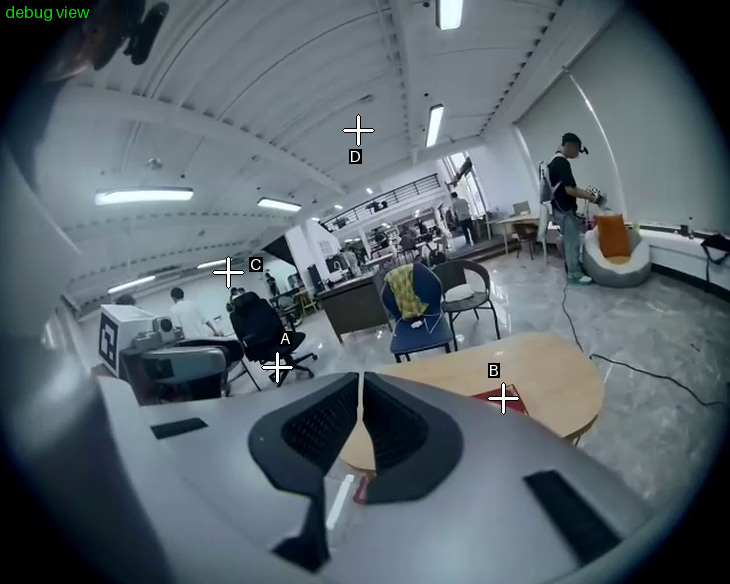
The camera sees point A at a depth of 2.07m.
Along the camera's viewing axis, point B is 0.36m out.
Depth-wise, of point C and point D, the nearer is point D.
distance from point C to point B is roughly 5.91m
